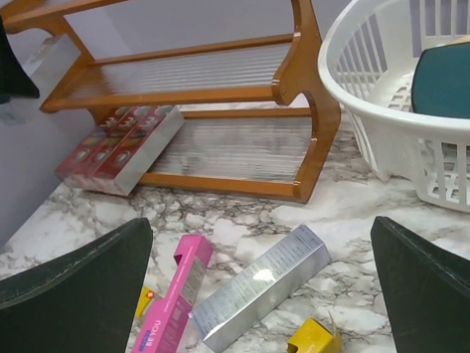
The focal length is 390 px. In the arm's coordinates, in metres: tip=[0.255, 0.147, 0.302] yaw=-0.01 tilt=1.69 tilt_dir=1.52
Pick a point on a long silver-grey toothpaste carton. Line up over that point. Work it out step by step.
Long silver-grey toothpaste carton: at (297, 258)
Where the gripper would land: below the picture
Offset right in the picture ≈ -0.050 m
Offset up in the picture ≈ 0.164 m
Picture right, in the arm's axes = (cos(yaw), sin(yaw)) = (cos(-0.01), sin(-0.01)) = (1.000, -0.010)
Picture up, in the arm's axes = (-sin(yaw), cos(yaw)) = (0.010, 1.000)
Move = offset right × picture right + offset up × picture up = -0.050 × (1.000, -0.010) + 0.164 × (0.010, 1.000) = (-0.048, 0.165) m
New position = tip + move = (0.255, 0.147) + (-0.048, 0.165) = (0.207, 0.312) m
Length of the move = √((-0.048)² + 0.165²) = 0.172 m
Lined up before moving (within 0.02 m)? 0.172 ≥ 0.02, so no
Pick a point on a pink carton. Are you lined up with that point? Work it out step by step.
Pink carton: at (158, 338)
Where the gripper would land: below the picture
Offset right in the picture ≈ -0.214 m
Offset up in the picture ≈ 0.098 m
Picture right, in the arm's axes = (cos(yaw), sin(yaw)) = (cos(-0.01), sin(-0.01)) = (1.000, -0.010)
Picture up, in the arm's axes = (-sin(yaw), cos(yaw)) = (0.010, 1.000)
Move = offset right × picture right + offset up × picture up = -0.214 × (1.000, -0.010) + 0.098 × (0.010, 1.000) = (-0.213, 0.100) m
New position = tip + move = (0.255, 0.147) + (-0.213, 0.100) = (0.042, 0.247) m
Length of the move = √((-0.213)² + 0.100²) = 0.235 m
Lined up (within 0.02 m)? 0.235 ≥ 0.02, so no
